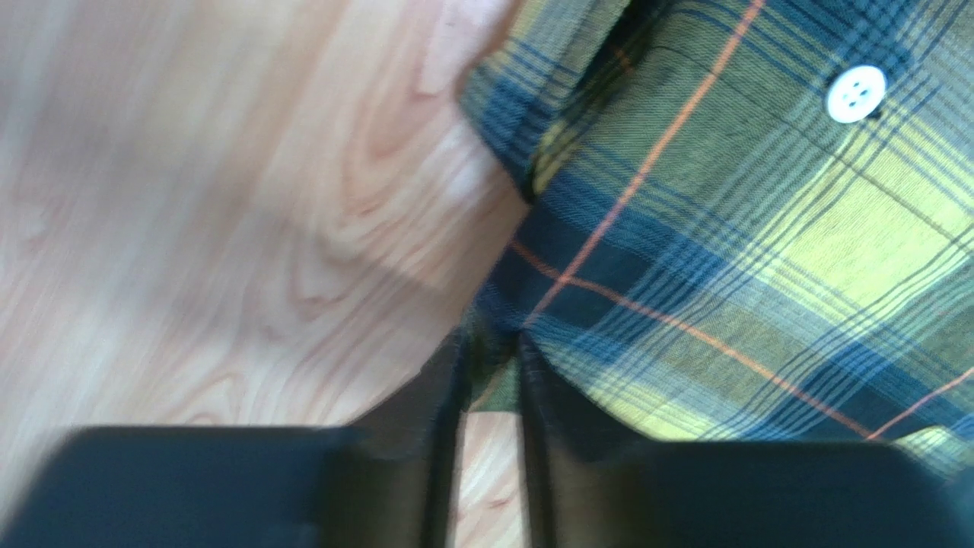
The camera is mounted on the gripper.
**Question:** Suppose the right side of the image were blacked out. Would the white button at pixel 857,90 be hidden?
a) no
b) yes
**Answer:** b

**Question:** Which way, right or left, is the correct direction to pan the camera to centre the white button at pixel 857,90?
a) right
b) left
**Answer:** a

